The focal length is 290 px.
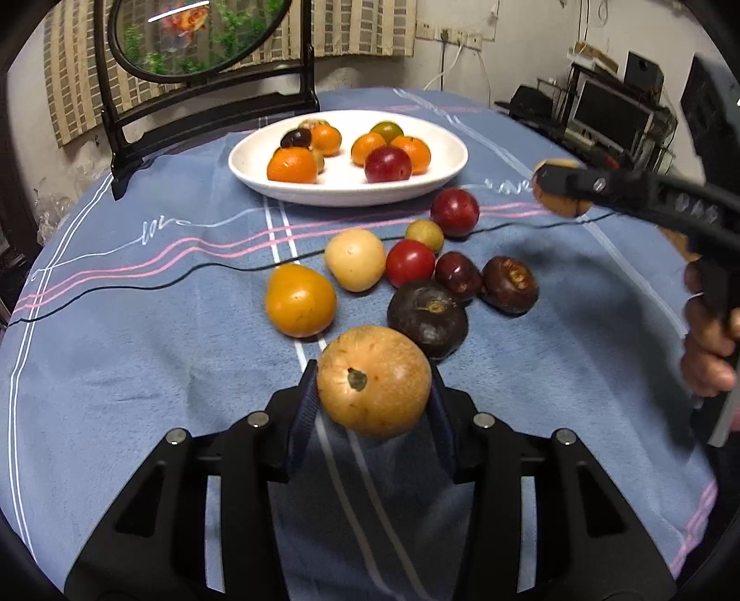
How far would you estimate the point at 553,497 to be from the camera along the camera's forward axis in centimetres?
4.7

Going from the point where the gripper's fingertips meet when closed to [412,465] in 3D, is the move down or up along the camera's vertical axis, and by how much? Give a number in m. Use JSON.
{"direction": "down", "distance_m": 0.044}

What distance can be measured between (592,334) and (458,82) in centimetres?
129.3

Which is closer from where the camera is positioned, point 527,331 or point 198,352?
point 198,352

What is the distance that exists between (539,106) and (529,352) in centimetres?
128.4

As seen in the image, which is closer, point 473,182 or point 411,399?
point 411,399

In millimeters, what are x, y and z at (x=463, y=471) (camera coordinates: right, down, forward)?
(25, 47, 62)

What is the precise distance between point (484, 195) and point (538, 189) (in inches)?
5.32

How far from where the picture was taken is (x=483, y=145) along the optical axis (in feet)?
1.131

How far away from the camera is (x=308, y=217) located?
223mm

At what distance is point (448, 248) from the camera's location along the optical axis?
0.208m

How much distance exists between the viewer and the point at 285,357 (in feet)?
0.475

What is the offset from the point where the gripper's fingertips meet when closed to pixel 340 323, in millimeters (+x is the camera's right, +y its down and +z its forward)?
(-17, -17, 33)

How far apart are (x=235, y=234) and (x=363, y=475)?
19.4cm

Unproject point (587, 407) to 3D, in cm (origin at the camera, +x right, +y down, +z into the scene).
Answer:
(12.8, 6.7, 12.1)

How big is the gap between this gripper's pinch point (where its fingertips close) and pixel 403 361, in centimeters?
3.7

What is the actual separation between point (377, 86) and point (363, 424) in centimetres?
121.5

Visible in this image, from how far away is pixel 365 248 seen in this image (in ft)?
0.536

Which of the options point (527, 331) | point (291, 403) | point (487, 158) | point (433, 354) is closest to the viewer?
point (291, 403)

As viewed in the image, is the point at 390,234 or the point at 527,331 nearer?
the point at 527,331

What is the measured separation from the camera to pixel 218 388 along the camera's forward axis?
0.419ft

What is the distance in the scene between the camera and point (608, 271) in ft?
0.647

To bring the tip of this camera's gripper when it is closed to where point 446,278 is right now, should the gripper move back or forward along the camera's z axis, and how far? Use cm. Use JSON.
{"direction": "forward", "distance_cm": 3.1}

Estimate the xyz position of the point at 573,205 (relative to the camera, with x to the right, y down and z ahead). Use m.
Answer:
(0.115, -0.050, 0.125)

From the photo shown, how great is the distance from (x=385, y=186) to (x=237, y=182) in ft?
0.559

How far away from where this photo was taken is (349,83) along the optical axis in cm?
89.3

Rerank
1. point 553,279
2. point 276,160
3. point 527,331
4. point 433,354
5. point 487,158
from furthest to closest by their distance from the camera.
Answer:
point 487,158, point 276,160, point 553,279, point 527,331, point 433,354
